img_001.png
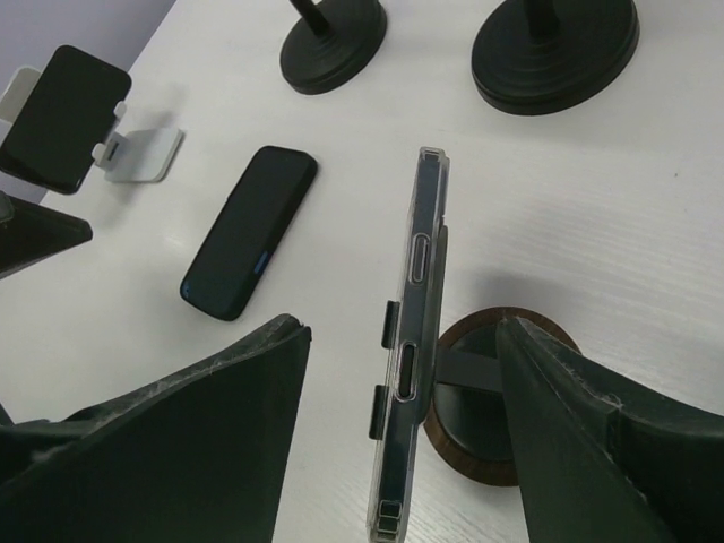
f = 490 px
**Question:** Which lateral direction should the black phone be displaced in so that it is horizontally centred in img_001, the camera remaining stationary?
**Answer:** right

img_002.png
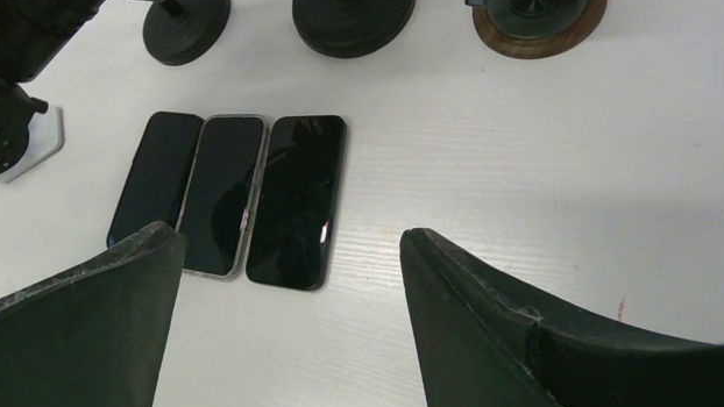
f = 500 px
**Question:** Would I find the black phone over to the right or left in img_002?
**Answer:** left

